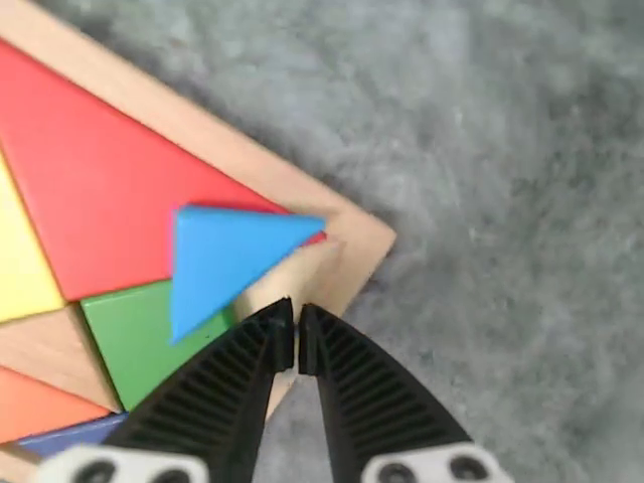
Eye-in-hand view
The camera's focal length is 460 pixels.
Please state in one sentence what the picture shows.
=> The picture shows a gripper with dark fingers above a tray of brightly coloured flat shapes, resting on a mottled grey surface.
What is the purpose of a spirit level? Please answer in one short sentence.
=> A spirit level is used to check whether a surface is horizontal or vertical.
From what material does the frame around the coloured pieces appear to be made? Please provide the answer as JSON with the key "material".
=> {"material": "wood"}
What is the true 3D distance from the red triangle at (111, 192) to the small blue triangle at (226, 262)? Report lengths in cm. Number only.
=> 3.3
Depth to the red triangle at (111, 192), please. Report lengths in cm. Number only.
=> 11.2
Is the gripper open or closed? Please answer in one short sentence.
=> The gripper appears to be closed, with its fingertips together.
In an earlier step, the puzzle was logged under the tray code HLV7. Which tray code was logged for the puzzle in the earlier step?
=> Tray code HLV7
